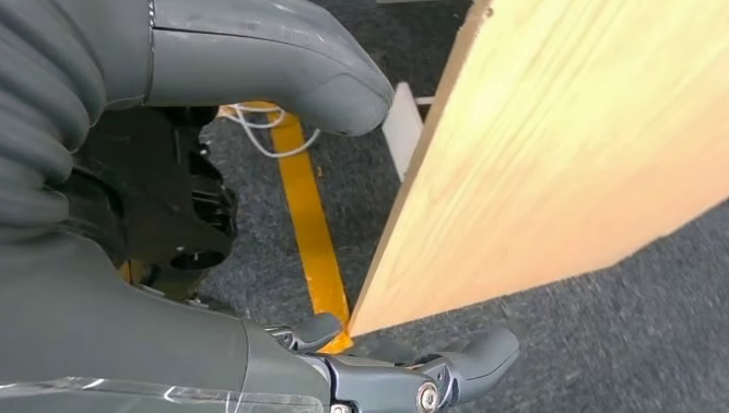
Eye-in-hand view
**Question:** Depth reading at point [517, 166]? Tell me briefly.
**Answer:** Its depth is about 15.0 inches.

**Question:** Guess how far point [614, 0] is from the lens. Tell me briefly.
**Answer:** The depth is 9.4 inches.

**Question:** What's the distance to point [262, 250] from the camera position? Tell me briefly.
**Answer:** It's 33.8 inches away.

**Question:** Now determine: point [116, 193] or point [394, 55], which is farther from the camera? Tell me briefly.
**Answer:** It's point [394, 55].

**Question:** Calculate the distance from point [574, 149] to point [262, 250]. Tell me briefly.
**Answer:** Straight line: 23.9 inches.

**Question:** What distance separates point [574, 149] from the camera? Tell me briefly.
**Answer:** It's roughly 15.1 inches from the lens.

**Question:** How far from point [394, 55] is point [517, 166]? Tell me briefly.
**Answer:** About 32.2 inches apart.

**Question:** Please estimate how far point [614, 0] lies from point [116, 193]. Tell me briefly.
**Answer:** Close to 12.4 inches.

